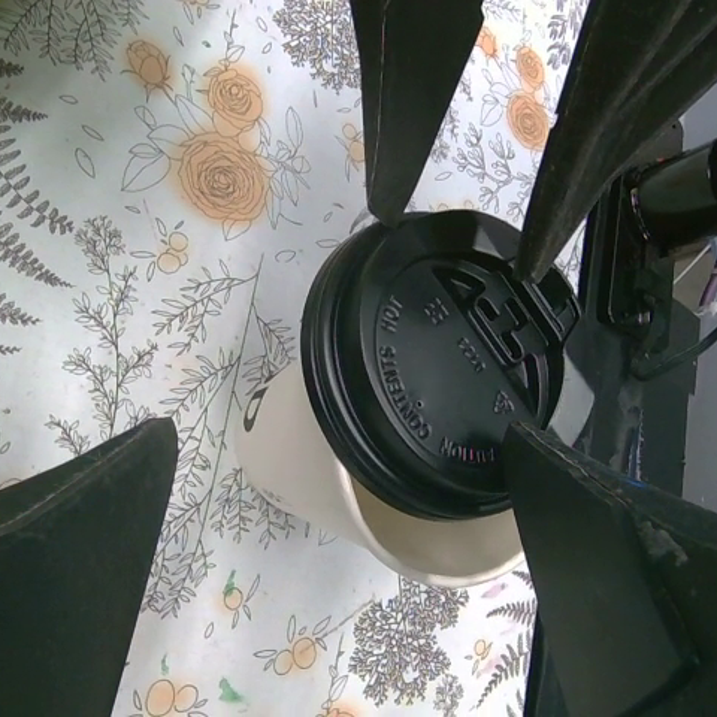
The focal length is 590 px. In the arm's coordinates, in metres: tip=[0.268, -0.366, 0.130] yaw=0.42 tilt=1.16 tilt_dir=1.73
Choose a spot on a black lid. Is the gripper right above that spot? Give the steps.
Black lid: at (432, 350)
Where the gripper would land: (339, 434)
Gap right in the image ≈ 0.018 m
Gap up in the image ≈ 0.021 m
Image right, in the arm's axes = (cos(yaw), sin(yaw)) = (cos(0.42), sin(0.42)) = (0.913, 0.408)
Image up, in the arm's axes = (-sin(yaw), cos(yaw)) = (-0.408, 0.913)
Move = gap right × image right + gap up × image up = 0.018 × (0.913, 0.408) + 0.021 × (-0.408, 0.913) = (0.008, 0.027) m
Goal = tip + move = (0.268, -0.366) + (0.008, 0.027) = (0.276, -0.339) m
Length of the move = √(0.008² + 0.027²) = 0.028 m
Lined up (within 0.02 m)? 0.028 ≥ 0.02, so no
